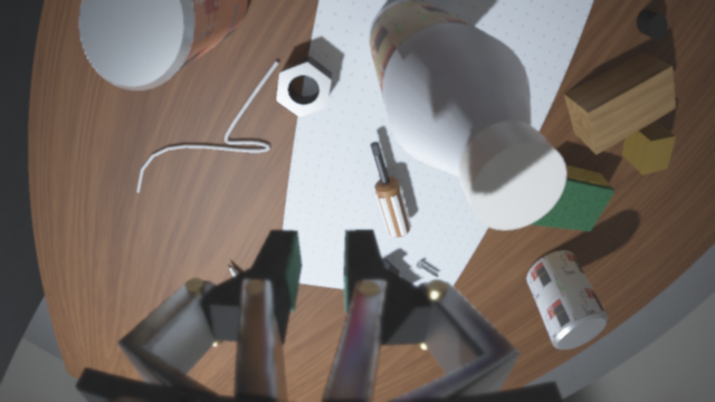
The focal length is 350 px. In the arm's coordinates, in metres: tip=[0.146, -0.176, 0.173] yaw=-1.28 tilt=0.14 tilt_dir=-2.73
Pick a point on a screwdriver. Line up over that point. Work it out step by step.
Screwdriver: at (390, 198)
Where the gripper would land: (337, 64)
Gap right in the picture ~ 0.044 m
Gap up in the picture ~ -0.114 m
Picture right, in the arm's axes = (cos(yaw), sin(yaw)) = (cos(-1.28), sin(-1.28)) = (0.287, -0.958)
Picture up, in the arm's axes = (-sin(yaw), cos(yaw)) = (0.958, 0.287)
Move = gap right * picture right + gap up * picture up = 0.044 * (0.287, -0.958) + (-0.114) * (0.958, 0.287) = (-0.097, -0.075) m
Goal = tip + move = (0.146, -0.176) + (-0.097, -0.075) = (0.049, -0.251) m
Distance to move = sqrt((-0.097)**2 + (-0.075)**2) = 0.123 m
Lined up already (within 0.02 m)? 0.123 >= 0.02, so no
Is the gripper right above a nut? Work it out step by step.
Nut: at (298, 99)
Where the gripper would land: (337, 64)
Gap right in the picture ~ -0.031 m
Gap up in the picture ~ -0.025 m
Picture right, in the arm's axes = (cos(yaw), sin(yaw)) = (cos(-1.28), sin(-1.28)) = (0.287, -0.958)
Picture up, in the arm's axes = (-sin(yaw), cos(yaw)) = (0.958, 0.287)
Move = gap right * picture right + gap up * picture up = -0.031 * (0.287, -0.958) + (-0.025) * (0.958, 0.287) = (-0.033, 0.023) m
Goal = tip + move = (0.146, -0.176) + (-0.033, 0.023) = (0.113, -0.153) m
Distance to move = sqrt((-0.033)**2 + 0.023**2) = 0.040 m
Lined up (within 0.02 m)? 0.040 >= 0.02, so no
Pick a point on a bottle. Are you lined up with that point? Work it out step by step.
Bottle: at (461, 103)
Where the gripper would land: (337, 64)
Gap right in the picture ~ 0.045 m
Gap up in the picture ~ 0.034 m, after correcting for the viewing angle (in raw pixels, the point is below the landing spot)
Picture right, in the arm's axes = (cos(yaw), sin(yaw)) = (cos(-1.28), sin(-1.28)) = (0.287, -0.958)
Picture up, in the arm's axes = (-sin(yaw), cos(yaw)) = (0.958, 0.287)
Move = gap right * picture right + gap up * picture up = 0.045 * (0.287, -0.958) + 0.034 * (0.958, 0.287) = (0.045, -0.033) m
Goal = tip + move = (0.146, -0.176) + (0.045, -0.033) = (0.191, -0.209) m
Distance to move = sqrt(0.045**2 + (-0.033)**2) = 0.056 m
Lined up (within 0.02 m)? 0.056 >= 0.02, so no
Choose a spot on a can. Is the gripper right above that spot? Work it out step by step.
Can: at (153, 36)
Where the gripper would land: (337, 64)
Gap right in the picture ~ -0.086 m
Gap up in the picture ~ 0.053 m
Picture right, in the arm's axes = (cos(yaw), sin(yaw)) = (cos(-1.28), sin(-1.28)) = (0.287, -0.958)
Picture up, in the arm's axes = (-sin(yaw), cos(yaw)) = (0.958, 0.287)
Move = gap right * picture right + gap up * picture up = -0.086 * (0.287, -0.958) + 0.053 * (0.958, 0.287) = (0.026, 0.098) m
Goal = tip + move = (0.146, -0.176) + (0.026, 0.098) = (0.172, -0.078) m
Distance to move = sqrt(0.026**2 + 0.098**2) = 0.101 m
Lined up (within 0.02 m)? 0.101 >= 0.02, so no
